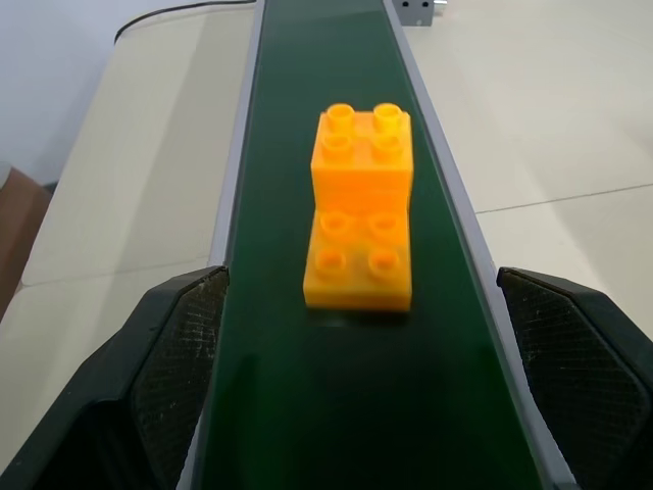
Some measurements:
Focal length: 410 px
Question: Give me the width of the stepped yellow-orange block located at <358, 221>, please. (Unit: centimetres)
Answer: 2.7 centimetres

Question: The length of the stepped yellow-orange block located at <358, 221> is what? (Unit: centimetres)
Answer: 6.1 centimetres

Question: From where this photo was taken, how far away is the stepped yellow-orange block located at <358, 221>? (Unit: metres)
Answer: 0.116 metres

